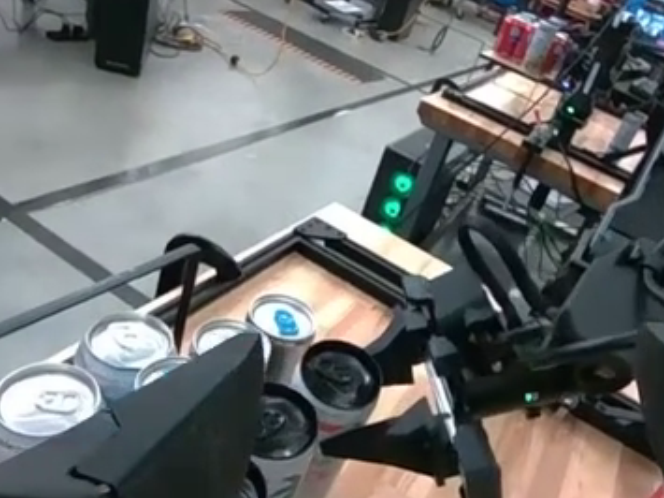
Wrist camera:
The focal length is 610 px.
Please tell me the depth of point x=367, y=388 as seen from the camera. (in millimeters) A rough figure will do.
390
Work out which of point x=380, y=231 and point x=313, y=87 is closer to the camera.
point x=380, y=231
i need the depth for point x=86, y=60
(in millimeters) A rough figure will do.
3558
